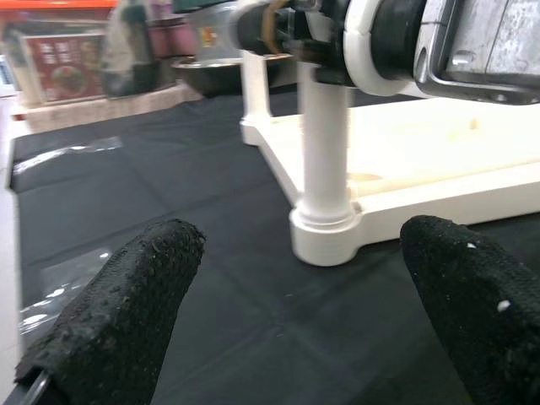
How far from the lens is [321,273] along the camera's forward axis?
0.836 feet

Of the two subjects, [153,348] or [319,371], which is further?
[319,371]

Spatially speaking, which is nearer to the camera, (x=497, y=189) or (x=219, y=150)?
(x=497, y=189)

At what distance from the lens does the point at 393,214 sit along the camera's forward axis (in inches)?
10.41

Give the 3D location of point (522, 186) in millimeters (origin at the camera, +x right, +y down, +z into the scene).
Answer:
(206, -14, 282)

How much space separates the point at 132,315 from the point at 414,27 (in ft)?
0.468

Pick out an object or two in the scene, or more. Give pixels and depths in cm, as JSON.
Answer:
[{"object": "socket", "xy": [326, 228], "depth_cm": 24.4}]

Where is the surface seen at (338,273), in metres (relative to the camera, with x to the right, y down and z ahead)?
(0.049, 0.053, 0.254)

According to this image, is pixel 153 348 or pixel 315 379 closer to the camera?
pixel 153 348

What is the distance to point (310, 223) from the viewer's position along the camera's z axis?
0.247 m

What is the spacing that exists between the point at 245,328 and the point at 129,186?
0.929 feet

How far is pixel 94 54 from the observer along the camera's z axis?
1.023 m

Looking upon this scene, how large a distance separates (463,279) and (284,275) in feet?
0.621

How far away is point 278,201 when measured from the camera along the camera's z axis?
363mm

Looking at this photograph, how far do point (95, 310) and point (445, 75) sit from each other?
0.134m

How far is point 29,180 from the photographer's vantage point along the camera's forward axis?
0.462 metres

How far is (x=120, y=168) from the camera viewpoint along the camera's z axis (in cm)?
47.9

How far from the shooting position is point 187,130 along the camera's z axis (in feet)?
2.072
